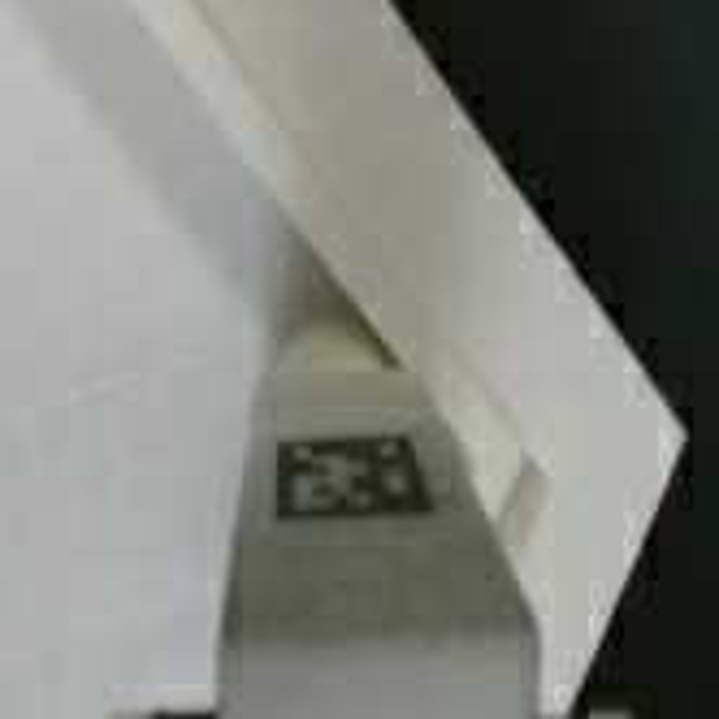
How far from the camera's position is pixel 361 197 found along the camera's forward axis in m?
0.13

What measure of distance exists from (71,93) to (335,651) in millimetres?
108

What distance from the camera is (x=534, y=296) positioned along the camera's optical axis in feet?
0.43

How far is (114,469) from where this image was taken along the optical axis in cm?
15.2

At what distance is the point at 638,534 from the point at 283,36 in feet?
0.29

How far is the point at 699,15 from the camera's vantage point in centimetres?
16.0

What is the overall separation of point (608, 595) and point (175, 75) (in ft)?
0.35

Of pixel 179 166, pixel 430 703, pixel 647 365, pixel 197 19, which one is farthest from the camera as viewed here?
pixel 647 365

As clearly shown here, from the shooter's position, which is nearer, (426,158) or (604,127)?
(426,158)

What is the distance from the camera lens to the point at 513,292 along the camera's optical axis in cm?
13.1

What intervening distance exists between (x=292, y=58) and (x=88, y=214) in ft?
0.17

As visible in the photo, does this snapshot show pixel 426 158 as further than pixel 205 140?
No

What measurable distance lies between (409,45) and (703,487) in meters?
0.10

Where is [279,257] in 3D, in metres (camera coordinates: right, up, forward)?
(-0.018, 0.013, 0.152)

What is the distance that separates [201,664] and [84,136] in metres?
0.07

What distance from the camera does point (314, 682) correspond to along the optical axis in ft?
0.21

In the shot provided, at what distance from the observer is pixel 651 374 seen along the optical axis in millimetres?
168

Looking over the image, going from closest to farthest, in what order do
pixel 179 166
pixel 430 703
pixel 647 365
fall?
pixel 430 703 → pixel 179 166 → pixel 647 365

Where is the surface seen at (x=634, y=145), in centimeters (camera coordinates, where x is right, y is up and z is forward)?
(6.2, 2.7, 16.1)

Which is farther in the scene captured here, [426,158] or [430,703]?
[426,158]

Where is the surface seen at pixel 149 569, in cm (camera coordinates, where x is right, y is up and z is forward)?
(-4.9, -2.7, 15.5)

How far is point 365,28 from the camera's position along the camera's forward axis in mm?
122

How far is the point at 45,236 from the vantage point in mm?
144
